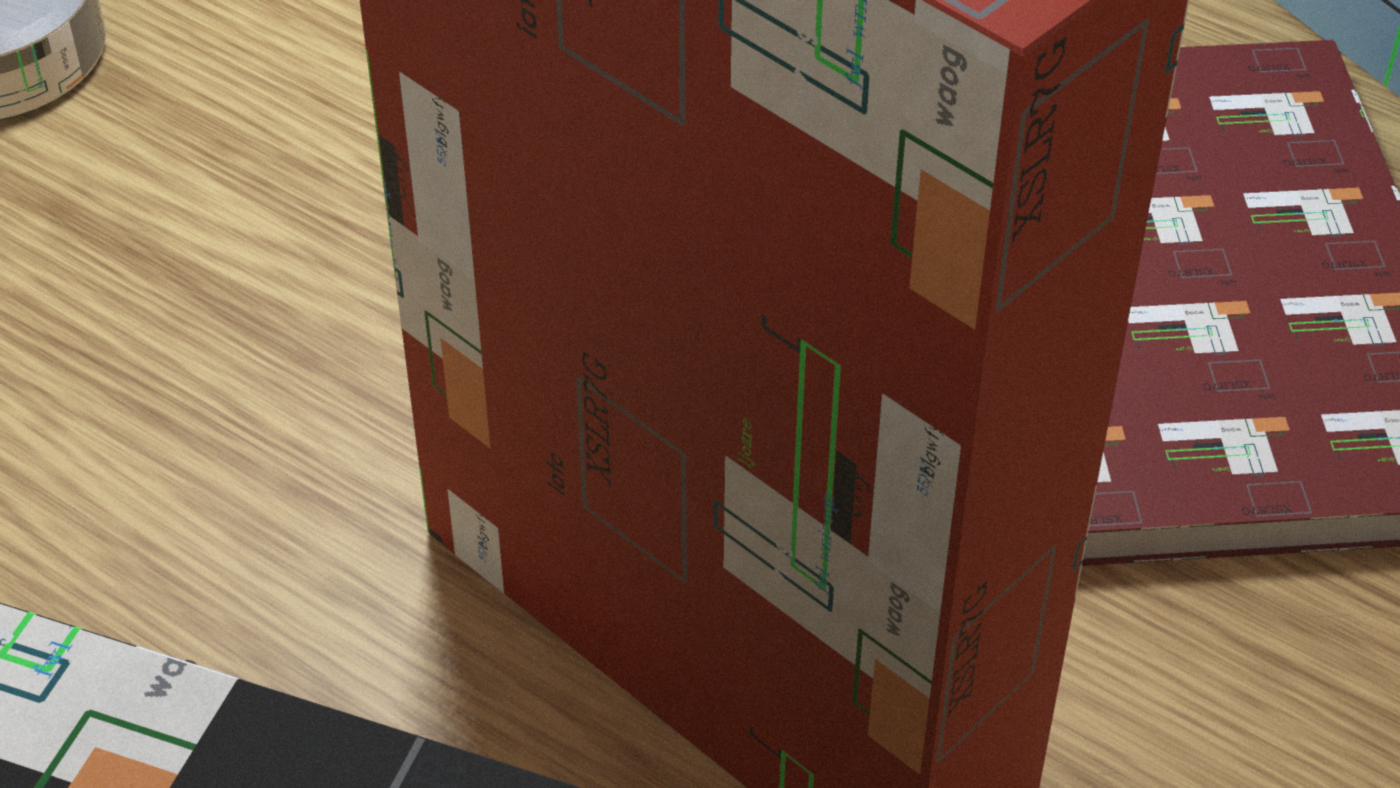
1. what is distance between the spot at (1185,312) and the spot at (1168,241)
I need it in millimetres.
33
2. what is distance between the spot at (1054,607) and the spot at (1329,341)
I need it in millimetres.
212
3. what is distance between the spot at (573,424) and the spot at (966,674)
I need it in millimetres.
121
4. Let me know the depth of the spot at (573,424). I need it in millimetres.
598
